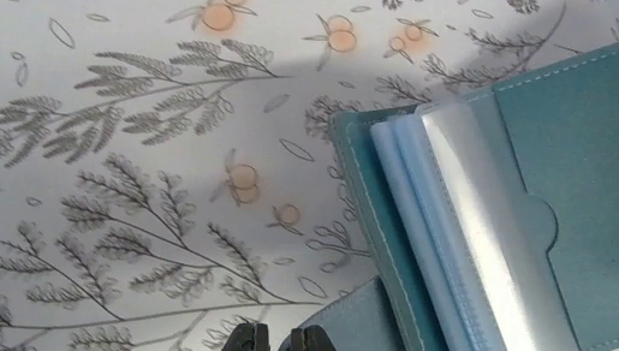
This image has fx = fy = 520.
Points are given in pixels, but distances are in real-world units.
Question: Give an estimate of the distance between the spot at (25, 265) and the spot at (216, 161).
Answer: about 6.9 centimetres

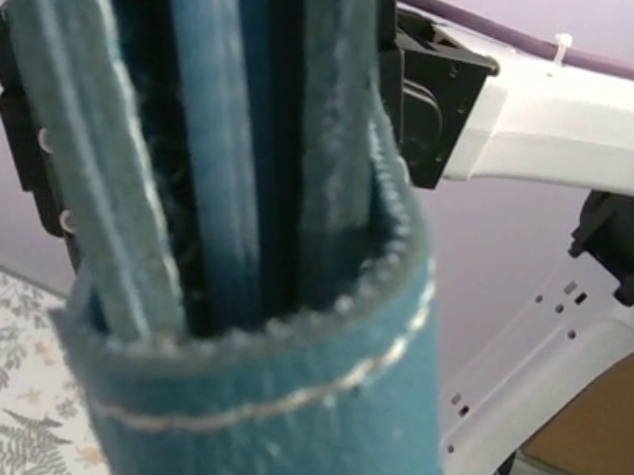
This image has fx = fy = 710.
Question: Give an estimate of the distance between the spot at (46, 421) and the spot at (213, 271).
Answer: about 56.8 centimetres

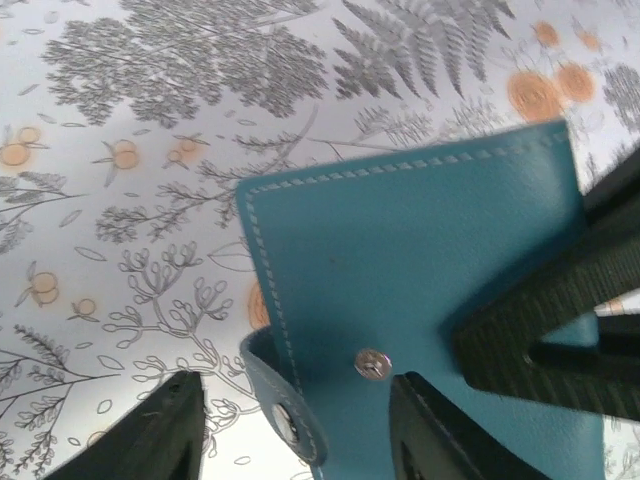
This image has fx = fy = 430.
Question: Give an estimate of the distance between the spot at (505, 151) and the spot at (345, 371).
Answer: about 6.4 centimetres

